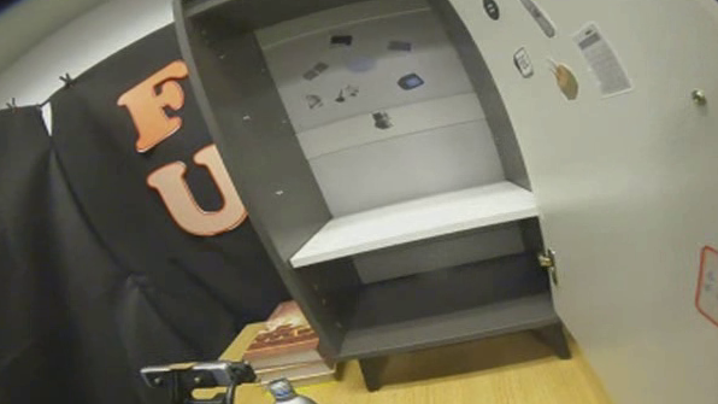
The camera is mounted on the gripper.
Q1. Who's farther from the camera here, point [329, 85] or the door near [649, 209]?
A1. Point [329, 85].

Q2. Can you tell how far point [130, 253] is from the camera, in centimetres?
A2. 110.4 centimetres.

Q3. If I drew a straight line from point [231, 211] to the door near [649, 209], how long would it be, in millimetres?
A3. 1038 millimetres.

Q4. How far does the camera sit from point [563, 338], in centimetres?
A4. 56.2 centimetres.

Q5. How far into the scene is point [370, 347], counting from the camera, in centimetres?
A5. 64.5 centimetres.

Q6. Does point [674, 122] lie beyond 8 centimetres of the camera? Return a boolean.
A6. True

